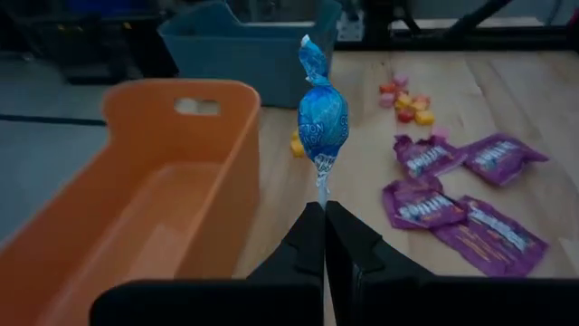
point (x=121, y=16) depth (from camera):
2088 mm
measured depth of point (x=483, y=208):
295 mm
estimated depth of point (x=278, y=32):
563 mm
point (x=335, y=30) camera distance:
453 mm
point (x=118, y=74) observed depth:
2413 mm
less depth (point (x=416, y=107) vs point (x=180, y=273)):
point (x=180, y=273)
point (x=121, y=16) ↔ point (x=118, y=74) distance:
503 mm
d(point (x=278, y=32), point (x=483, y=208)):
460 mm
